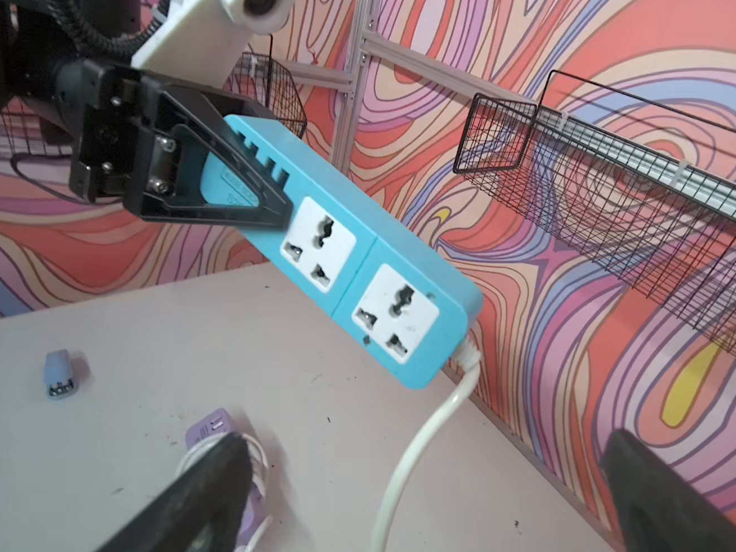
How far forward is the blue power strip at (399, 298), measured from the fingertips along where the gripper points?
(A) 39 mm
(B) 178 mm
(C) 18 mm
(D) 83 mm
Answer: D
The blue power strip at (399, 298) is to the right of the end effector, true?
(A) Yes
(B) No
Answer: B
